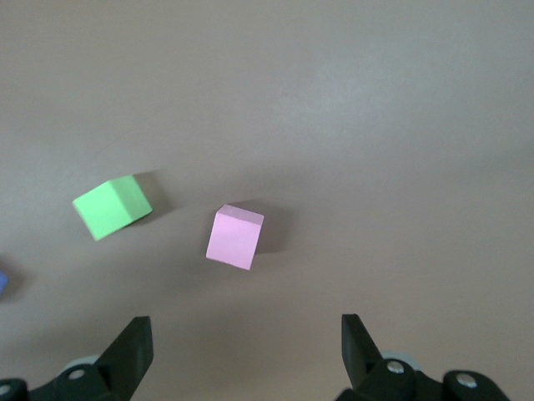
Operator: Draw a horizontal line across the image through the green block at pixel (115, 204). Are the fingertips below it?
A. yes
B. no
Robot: A
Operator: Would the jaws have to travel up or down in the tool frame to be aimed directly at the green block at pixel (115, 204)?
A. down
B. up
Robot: B
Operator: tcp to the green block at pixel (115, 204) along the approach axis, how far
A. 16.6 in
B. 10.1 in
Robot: B
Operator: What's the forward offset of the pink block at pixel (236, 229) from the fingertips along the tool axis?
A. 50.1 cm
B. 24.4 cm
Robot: B
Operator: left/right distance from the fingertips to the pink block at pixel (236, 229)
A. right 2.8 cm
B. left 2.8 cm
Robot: B
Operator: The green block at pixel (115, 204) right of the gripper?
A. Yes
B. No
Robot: B
